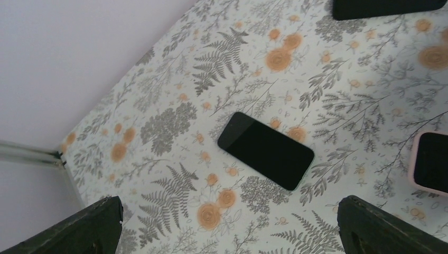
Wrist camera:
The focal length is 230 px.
Tell me the x, y, z offset in metres from the gripper's fingertips to the black phone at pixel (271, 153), along camera axes x right, y down, z forward. Answer: (0.070, 0.007, 0.258)
